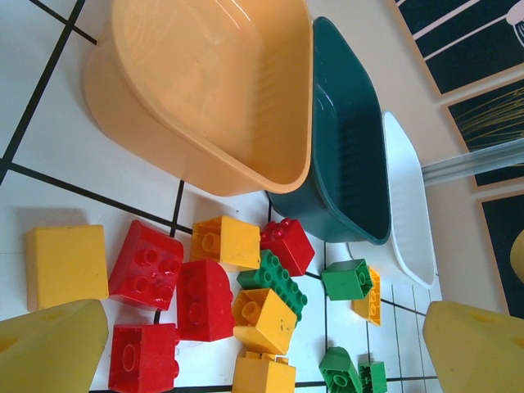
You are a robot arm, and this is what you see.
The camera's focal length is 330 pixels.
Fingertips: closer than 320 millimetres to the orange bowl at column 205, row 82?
yep

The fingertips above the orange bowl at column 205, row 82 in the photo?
nope

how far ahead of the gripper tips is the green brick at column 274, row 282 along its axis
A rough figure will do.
roughly 134 millimetres

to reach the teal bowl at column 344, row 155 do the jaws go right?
yep

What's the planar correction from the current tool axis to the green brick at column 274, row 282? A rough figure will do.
9 millimetres right / 104 millimetres down

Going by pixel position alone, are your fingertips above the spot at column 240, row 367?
yep

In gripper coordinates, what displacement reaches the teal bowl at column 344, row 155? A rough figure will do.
110 millimetres right / 71 millimetres down / 351 millimetres forward

